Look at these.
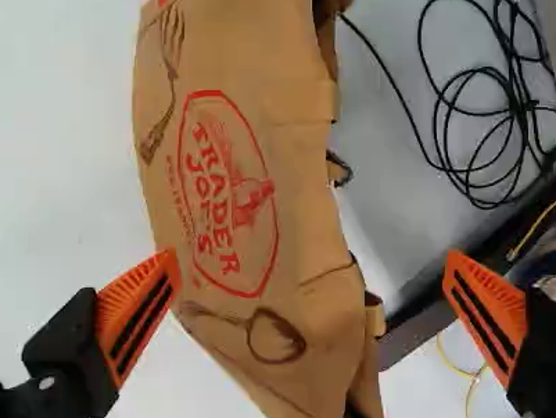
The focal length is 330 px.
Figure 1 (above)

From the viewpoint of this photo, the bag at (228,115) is 22.2 cm away.
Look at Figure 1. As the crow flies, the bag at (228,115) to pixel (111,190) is 26.9 cm.
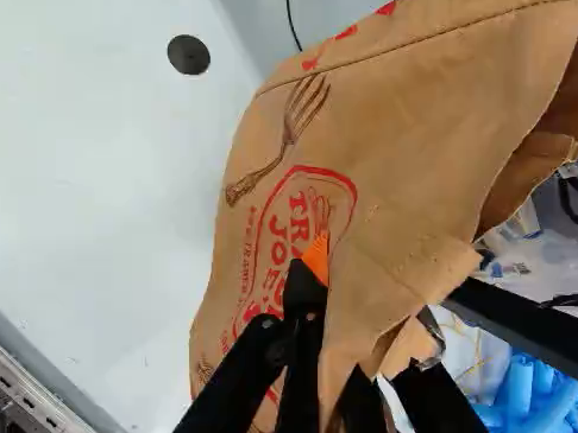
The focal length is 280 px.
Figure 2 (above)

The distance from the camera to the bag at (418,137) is 10.9 cm.
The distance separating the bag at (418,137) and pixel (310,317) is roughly 9.0 cm.
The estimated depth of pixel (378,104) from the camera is 12.3 cm.
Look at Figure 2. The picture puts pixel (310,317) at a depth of 12.6 cm.
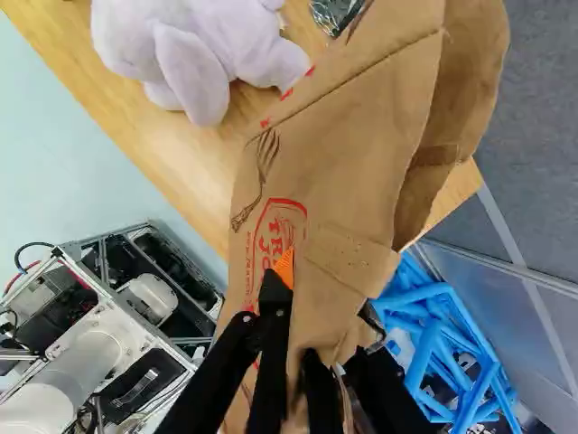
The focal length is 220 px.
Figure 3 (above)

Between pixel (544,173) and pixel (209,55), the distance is 66.7 cm.
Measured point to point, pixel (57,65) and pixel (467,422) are 219.0 cm apart.
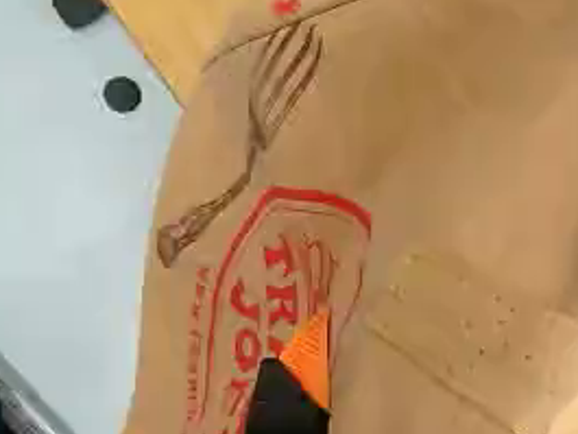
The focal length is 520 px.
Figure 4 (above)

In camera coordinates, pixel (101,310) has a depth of 113.4 cm.
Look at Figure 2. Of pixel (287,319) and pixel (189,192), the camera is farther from pixel (189,192).
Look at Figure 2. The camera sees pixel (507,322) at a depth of 46.0 cm.
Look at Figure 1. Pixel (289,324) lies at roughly 23.2 cm from the camera.
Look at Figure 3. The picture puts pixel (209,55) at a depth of 27.8 cm.
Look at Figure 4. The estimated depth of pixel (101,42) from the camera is 114.5 cm.
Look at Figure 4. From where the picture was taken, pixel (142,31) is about 47.9 cm away.
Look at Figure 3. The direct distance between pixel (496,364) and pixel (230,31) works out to 204.2 cm.
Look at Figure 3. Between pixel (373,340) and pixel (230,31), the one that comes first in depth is pixel (373,340).
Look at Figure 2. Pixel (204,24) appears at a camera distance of 57.3 cm.
